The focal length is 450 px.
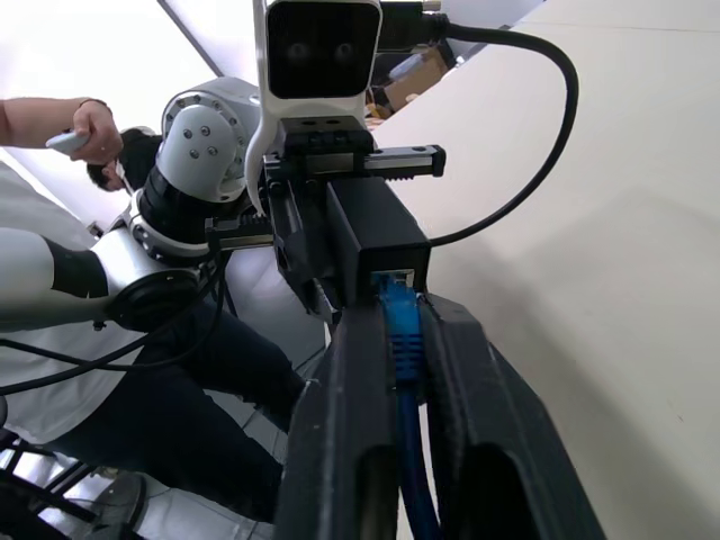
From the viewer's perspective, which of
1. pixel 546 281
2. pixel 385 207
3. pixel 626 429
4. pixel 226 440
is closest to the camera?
pixel 385 207

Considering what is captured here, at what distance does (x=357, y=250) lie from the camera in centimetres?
10.8

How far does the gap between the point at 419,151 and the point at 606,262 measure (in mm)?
135

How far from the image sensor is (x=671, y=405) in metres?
0.179

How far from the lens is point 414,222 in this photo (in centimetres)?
12.0

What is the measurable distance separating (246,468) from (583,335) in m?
0.734

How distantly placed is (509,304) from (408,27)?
0.553 ft

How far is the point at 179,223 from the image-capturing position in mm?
293

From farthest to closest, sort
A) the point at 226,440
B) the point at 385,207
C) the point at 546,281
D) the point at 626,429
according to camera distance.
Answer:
the point at 226,440, the point at 546,281, the point at 626,429, the point at 385,207

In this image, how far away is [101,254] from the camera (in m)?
0.305

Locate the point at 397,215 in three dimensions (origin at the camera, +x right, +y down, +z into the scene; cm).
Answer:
(1.2, -1.5, 12.2)

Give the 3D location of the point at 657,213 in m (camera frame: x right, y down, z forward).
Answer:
(0.172, -0.032, 0.249)

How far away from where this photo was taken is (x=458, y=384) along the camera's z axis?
65mm

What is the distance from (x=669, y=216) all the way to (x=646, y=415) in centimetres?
12.0

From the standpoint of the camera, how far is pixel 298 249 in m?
0.134

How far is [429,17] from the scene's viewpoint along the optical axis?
0.167 meters

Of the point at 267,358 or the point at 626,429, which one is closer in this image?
the point at 626,429

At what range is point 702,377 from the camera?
0.179 m

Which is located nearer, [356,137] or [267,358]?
[356,137]

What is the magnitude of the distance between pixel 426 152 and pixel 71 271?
0.771 feet

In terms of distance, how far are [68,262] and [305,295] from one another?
0.717 ft

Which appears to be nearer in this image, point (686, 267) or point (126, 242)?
point (686, 267)

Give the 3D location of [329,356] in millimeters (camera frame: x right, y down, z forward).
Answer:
(-4, 14, 72)
